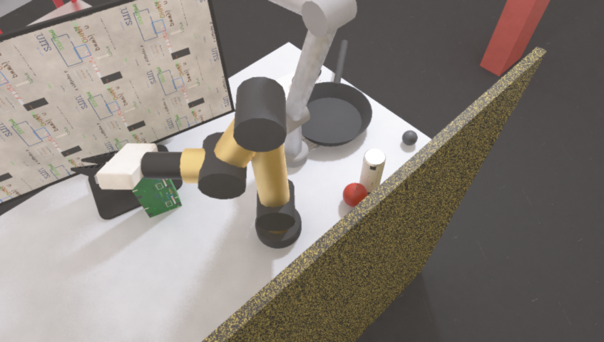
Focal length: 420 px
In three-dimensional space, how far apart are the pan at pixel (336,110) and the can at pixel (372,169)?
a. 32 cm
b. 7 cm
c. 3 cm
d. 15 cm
a

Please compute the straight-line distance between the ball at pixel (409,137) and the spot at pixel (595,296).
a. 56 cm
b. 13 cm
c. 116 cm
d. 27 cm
c

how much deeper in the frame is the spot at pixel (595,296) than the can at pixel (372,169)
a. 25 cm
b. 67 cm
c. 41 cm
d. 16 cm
b

